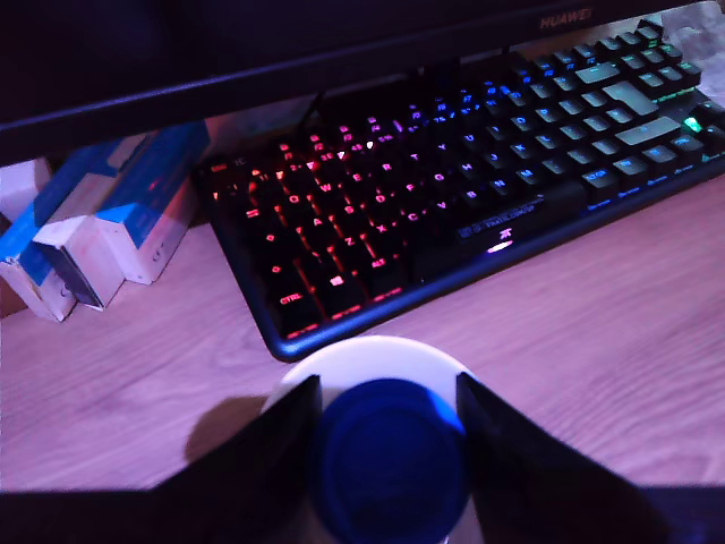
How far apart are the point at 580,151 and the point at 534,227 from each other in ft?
0.207

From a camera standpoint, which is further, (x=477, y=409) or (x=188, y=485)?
(x=477, y=409)

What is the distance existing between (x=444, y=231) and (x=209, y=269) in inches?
5.47

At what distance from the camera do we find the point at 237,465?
0.277 feet

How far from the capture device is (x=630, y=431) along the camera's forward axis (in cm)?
24.4

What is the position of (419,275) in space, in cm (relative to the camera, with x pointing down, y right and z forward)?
(0.0, 2.8, 26.2)

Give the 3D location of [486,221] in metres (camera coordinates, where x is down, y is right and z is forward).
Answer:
(-0.029, 0.064, 0.272)

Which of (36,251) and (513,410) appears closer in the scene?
(513,410)

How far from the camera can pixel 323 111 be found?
0.322m

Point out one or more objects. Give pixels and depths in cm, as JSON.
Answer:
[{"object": "capsule", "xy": [389, 458], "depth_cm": 10.2}]

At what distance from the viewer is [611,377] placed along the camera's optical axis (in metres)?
0.261

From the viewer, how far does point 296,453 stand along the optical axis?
0.100 meters

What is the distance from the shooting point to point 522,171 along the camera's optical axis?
0.295 m

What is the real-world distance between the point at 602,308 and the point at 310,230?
167mm

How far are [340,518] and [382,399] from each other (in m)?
0.024

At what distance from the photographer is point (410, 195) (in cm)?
28.1

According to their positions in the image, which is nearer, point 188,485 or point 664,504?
point 664,504

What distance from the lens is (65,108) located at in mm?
188
